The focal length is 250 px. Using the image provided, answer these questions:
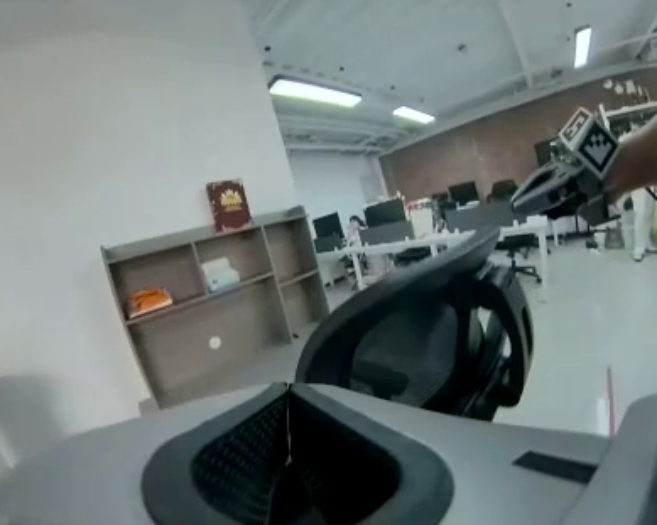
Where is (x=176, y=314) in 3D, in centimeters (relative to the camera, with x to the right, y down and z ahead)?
(-60.5, 21.6, 90.3)

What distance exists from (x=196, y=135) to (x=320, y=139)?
156.21 inches

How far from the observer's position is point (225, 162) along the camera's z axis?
1.080 metres

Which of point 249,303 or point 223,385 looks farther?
point 249,303

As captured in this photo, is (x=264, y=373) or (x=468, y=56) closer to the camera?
(x=264, y=373)

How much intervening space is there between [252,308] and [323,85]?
2131mm

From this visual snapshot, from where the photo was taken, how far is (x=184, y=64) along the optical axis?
3.082ft

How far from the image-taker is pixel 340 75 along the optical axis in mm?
2697

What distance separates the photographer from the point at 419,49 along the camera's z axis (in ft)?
7.944

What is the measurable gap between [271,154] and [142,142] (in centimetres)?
63.5

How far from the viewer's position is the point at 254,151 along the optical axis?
3.903ft

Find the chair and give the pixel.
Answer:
(431,330)

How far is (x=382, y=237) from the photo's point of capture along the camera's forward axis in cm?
338.6

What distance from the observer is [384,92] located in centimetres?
340.6

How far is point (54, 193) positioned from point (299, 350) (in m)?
1.174

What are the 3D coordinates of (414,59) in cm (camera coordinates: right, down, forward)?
(113.7, -245.6, 263.6)

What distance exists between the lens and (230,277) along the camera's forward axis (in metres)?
0.983

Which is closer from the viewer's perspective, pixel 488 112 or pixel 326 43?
pixel 326 43
